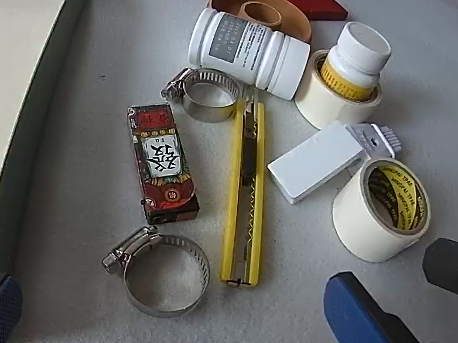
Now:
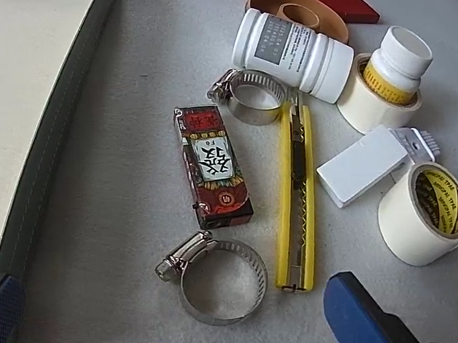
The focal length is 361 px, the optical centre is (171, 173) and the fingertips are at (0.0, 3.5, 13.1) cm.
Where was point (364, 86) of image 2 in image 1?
[320, 83]
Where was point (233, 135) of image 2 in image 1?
[184, 132]
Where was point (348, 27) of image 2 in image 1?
[312, 24]
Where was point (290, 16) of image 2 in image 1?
[251, 14]
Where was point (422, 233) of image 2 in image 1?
[377, 229]
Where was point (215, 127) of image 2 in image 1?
[165, 125]
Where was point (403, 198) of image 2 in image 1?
[357, 193]
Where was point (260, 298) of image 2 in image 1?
[203, 292]
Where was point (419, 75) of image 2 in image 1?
[377, 71]
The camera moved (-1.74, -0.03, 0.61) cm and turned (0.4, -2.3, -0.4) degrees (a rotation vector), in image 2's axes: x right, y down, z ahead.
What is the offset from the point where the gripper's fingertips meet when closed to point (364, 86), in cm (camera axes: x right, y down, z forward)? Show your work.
Same point in image 1: (320, 83)
Lens distortion: too large to triangulate
Depth by eye: about 18.2 cm
Right of the camera: about 11.1 cm
Down from the camera: about -5.0 cm
From the fingertips = (right, down, depth) - fingertips = (11.1, -5.0, 18.2) - (0.0, 3.5, 13.1) = (11.1, -8.5, 5.1) cm
Between the fingers? no
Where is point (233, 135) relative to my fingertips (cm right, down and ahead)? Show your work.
Same point in image 1: (184, 132)
Lens distortion: small
Without the rotation = (184, 132) rotated by (-0.4, 2.3, 0.4) degrees = (199, 135)
Disparity in x = 199 - 233 = -34 px
Pixels from centre = 199 - 171 = 28 px
Depth = (focal length * move right - pixels from centre * move ahead) / disparity = (361 * (-1.74) - 28 * 0.61) / (-34) = (-628.14 - 17.08) / (-34) = -645.22 / (-34) = 19.0 cm
Right of the camera = (x - centre x) * depth / focal length = (233 - 171) * 19.0 / 361 = 3.3 cm
Down from the camera = (y - centre y) * depth / focal length = (135 - 173) * 19.0 / 361 = -2.0 cm
From the fingertips = (right, down, depth) - fingertips = (3.3, -2.0, 19.0) - (0.0, 3.5, 13.1) = (3.3, -5.5, 5.9) cm
Between the fingers? no
